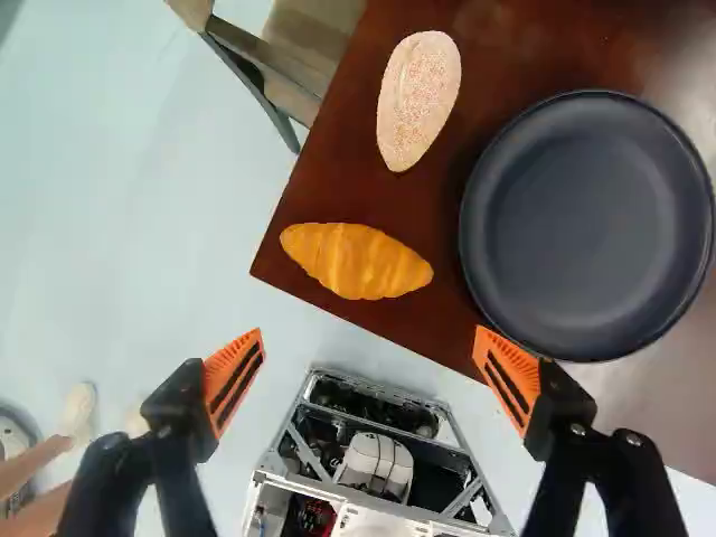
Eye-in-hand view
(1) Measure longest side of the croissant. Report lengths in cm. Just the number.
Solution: 12.1
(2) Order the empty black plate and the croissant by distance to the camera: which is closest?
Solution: croissant
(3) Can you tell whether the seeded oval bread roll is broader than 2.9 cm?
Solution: Yep.
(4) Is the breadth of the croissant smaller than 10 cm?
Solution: Yep.
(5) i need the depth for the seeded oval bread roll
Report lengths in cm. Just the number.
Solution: 20.0
